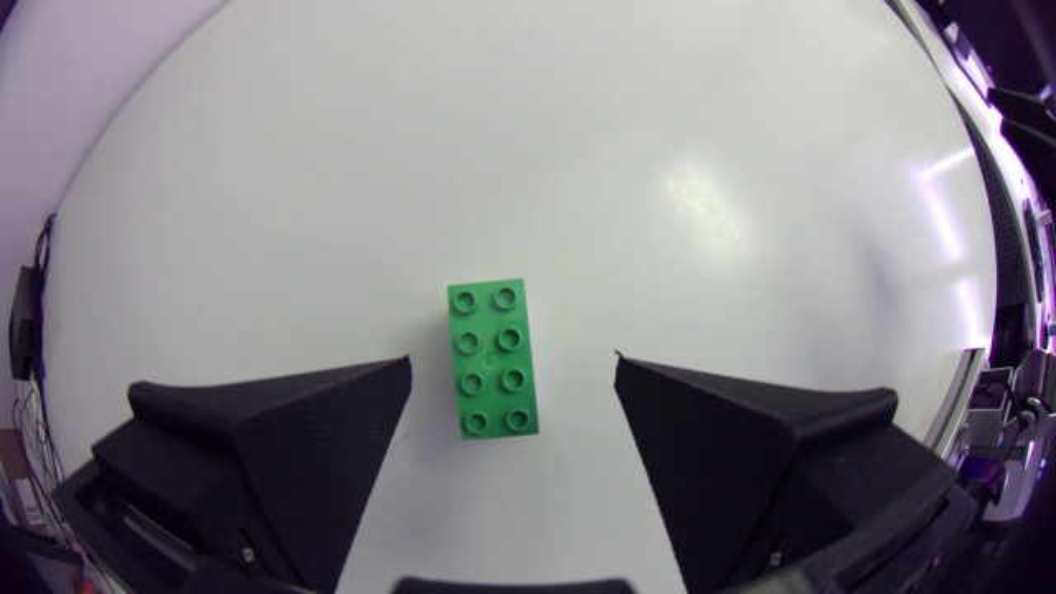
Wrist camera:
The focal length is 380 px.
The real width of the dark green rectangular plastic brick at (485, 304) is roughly 3.0 cm.
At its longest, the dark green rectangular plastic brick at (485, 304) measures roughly 6.2 cm.
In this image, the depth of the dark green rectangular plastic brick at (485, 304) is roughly 14.7 cm.
